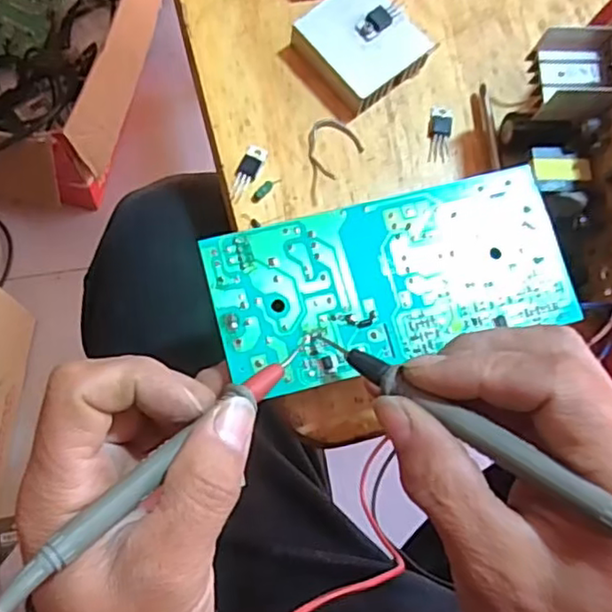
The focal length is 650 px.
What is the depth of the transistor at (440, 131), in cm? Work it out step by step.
Edge pixels: (442, 108), (435, 160)
Actual span ≈ 2.7 cm
Apparent span = √((442 - 435)² + (160 - 108)²) = 52 px
Distance = focal length × actual span / apparent span = 650 × 2.7 / 52 = 33.8 cm
